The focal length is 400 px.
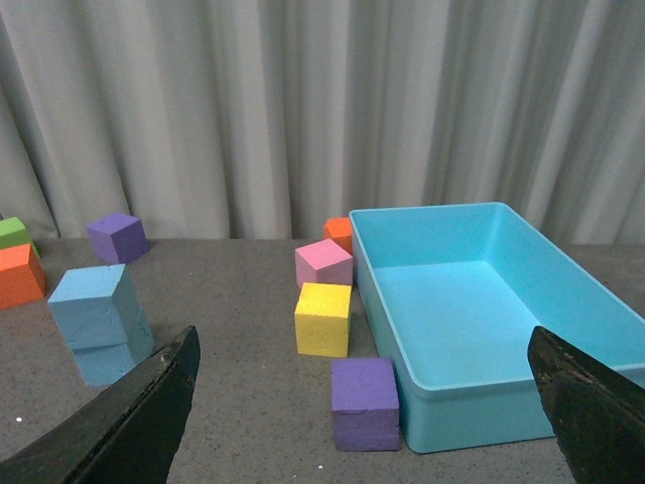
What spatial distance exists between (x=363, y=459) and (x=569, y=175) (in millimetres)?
588

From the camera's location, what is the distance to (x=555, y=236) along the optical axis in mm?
740

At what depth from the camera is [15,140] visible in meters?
0.638

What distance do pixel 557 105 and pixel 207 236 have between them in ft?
2.001

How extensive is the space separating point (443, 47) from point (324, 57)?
0.174 m

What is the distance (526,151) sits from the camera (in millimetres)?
662

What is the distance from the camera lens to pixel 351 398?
35.0cm

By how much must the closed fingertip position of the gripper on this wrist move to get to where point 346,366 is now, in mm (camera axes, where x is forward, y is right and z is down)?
(281, 14, 91)

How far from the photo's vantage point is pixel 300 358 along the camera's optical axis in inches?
18.46

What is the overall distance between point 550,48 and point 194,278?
0.632 meters

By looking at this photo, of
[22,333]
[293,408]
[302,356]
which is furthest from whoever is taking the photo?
[22,333]

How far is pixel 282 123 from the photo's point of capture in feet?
2.099

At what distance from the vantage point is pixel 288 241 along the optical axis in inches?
27.89

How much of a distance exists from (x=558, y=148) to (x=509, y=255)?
20.0 cm

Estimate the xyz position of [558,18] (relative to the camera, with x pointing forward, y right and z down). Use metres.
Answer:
(0.563, 0.334, -0.323)

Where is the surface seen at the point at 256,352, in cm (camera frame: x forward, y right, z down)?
(47.8, -7.9, 12.6)

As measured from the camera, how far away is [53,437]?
0.064 metres

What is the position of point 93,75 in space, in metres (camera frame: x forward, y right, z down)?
(0.599, -0.347, -0.259)

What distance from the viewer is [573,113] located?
60.0cm

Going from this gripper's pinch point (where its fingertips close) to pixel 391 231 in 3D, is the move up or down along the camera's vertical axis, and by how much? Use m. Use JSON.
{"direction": "up", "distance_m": 0.046}

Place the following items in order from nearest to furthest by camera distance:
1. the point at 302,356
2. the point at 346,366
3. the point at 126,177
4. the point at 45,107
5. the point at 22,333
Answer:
the point at 346,366 → the point at 302,356 → the point at 22,333 → the point at 45,107 → the point at 126,177

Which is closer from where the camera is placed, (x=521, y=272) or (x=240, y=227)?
(x=521, y=272)

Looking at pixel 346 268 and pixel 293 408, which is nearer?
pixel 293 408

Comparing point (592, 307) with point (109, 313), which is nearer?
point (109, 313)

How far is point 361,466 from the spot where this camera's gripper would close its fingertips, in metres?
0.311

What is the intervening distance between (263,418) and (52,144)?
0.535m

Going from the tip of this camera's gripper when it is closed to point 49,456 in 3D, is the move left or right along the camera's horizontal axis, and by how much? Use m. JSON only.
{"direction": "left", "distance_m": 0.049}
